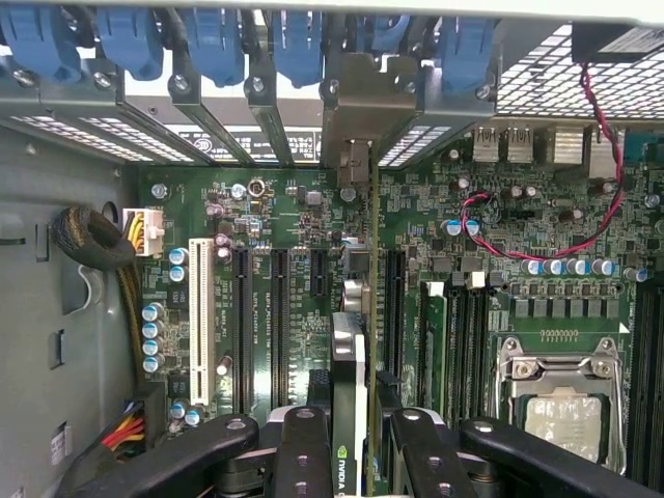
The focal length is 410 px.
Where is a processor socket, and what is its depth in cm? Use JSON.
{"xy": [560, 406], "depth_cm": 22.5}
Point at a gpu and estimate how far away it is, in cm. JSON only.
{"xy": [352, 385], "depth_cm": 12.8}
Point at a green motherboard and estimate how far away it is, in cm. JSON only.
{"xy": [498, 270], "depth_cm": 22.5}
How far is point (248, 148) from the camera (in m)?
0.178
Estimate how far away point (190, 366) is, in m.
0.210
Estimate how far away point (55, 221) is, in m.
0.157
